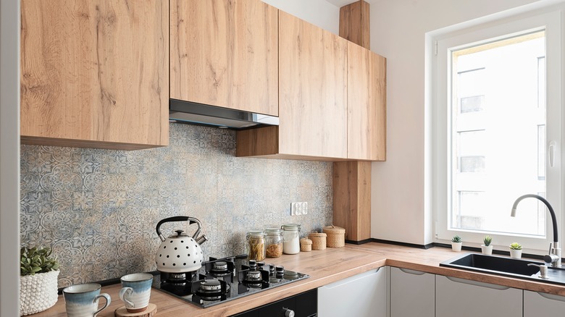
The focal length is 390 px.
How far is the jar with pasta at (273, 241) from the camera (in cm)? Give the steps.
Edge pixels: (273, 227), (274, 258)
Physical size ≈ 18.2 cm
Size in the image = √((274 - 273)² + (258 - 227)²) = 31 px
Depth = focal length × physical size / size in the image = 390 × 18.2 / 31 = 229.0 cm
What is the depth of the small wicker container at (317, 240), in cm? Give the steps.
Edge pixels: (308, 237), (326, 237)
Physical size ≈ 12.6 cm
Size in the image = 326 - 308 = 18 px
Depth = focal length × physical size / size in the image = 390 × 12.6 / 18 = 273.0 cm
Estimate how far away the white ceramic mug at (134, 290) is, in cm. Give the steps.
Edge pixels: (137, 273), (136, 312)
Physical size ≈ 13.6 cm
Size in the image = √((137 - 136)² + (312 - 273)²) = 39 px
Depth = focal length × physical size / size in the image = 390 × 13.6 / 39 = 136.0 cm
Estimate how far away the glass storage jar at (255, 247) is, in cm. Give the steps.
Edge pixels: (255, 230), (257, 261)
Physical size ≈ 18.1 cm
Size in the image = √((257 - 255)² + (261 - 230)²) = 31 px
Depth = focal length × physical size / size in the image = 390 × 18.1 / 31 = 227.7 cm
